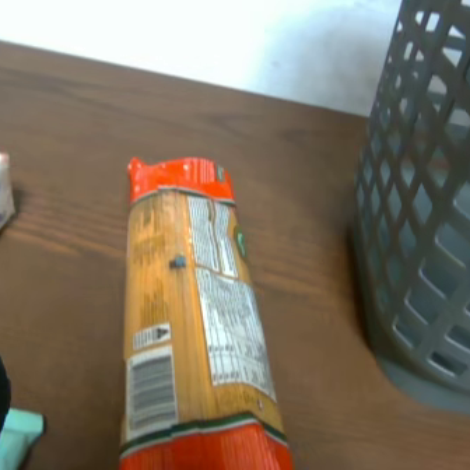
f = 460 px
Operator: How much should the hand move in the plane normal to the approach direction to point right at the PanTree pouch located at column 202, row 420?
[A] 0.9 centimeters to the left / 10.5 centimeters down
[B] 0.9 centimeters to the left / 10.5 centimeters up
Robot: A
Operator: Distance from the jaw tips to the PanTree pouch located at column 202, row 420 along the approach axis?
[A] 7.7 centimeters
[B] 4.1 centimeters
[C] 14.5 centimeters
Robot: A
